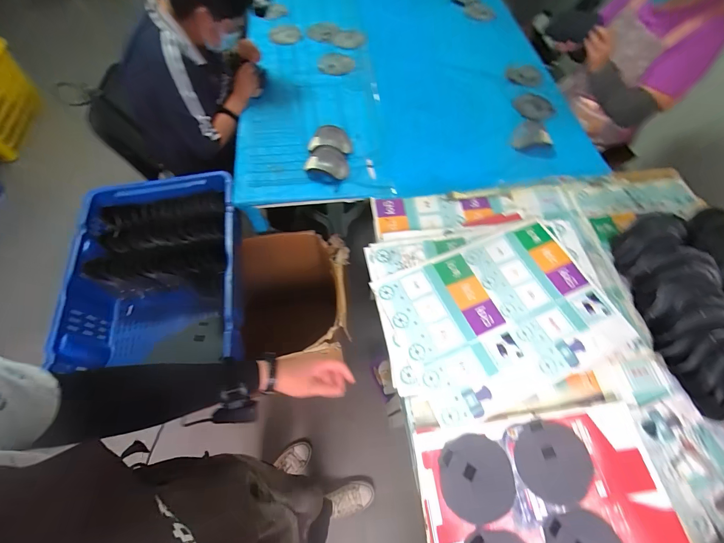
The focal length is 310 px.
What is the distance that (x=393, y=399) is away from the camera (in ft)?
4.366

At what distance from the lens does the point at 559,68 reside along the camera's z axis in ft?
6.325

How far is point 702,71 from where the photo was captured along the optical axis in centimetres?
122.1

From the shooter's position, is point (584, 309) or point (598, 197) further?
point (598, 197)

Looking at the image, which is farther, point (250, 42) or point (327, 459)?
point (327, 459)

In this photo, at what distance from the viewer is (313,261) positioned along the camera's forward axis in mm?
1222

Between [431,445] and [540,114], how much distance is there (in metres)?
1.274

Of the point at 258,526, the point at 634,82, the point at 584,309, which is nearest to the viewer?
the point at 258,526

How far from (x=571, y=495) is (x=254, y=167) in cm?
120.1

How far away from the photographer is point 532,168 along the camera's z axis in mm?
1162

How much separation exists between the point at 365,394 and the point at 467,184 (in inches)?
54.48

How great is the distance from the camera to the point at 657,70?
1206mm

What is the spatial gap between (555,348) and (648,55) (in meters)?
1.238

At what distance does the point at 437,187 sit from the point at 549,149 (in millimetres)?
408

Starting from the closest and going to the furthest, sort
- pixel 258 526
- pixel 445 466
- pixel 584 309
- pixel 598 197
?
1. pixel 258 526
2. pixel 445 466
3. pixel 584 309
4. pixel 598 197

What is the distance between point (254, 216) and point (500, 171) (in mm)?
923

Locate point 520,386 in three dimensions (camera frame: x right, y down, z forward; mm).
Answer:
(363, 262, 719)

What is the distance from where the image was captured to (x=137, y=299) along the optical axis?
980 millimetres

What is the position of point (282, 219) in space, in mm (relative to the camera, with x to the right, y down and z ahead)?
(-457, -298, 1814)

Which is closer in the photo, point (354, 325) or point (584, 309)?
point (584, 309)

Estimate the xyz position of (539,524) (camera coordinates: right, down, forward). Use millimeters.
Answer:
(339, 483, 599)

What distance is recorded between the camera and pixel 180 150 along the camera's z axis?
128.9cm

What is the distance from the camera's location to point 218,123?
1.219 meters
